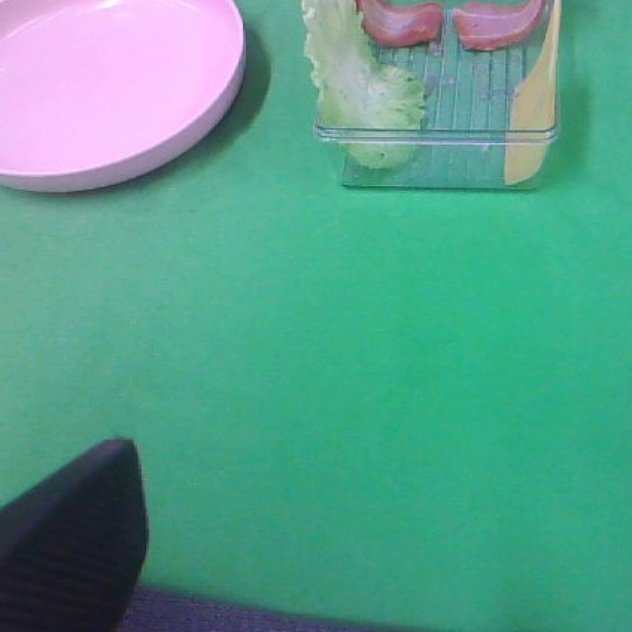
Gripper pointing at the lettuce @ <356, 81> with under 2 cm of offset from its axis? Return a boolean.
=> False
